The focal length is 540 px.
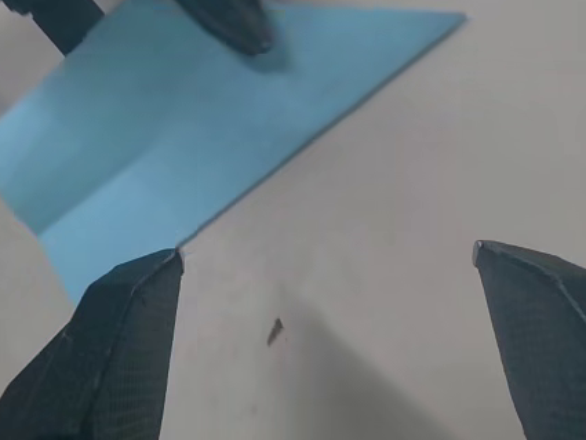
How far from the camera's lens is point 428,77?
0.154 meters

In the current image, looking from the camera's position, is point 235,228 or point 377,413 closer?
point 377,413

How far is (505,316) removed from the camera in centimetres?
9.1

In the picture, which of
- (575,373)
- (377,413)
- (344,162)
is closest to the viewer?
(575,373)

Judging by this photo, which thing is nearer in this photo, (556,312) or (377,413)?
(556,312)

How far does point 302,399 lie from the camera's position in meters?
0.123

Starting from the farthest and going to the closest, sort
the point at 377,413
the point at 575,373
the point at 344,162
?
the point at 344,162 → the point at 377,413 → the point at 575,373

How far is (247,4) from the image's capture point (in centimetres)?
15.6

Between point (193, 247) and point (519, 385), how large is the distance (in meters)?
0.098

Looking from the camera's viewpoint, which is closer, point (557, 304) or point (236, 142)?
point (557, 304)

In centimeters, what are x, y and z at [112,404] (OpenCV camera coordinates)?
(-2.2, 2.2, 6.5)

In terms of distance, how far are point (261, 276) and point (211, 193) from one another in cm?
3.4

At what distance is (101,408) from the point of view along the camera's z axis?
0.062 m

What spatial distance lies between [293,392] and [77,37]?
157 mm

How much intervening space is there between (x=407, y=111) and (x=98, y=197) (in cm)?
10.4

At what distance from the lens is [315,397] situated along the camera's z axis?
122 mm

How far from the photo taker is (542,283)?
78 millimetres

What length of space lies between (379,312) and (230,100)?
0.089 meters

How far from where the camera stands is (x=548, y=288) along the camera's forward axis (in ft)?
0.248

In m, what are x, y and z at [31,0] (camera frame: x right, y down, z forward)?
(-0.091, -0.076, 0.183)

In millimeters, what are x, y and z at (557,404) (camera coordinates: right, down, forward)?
(36, 25, 74)

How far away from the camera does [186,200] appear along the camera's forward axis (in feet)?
0.545

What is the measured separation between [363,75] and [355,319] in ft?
0.252
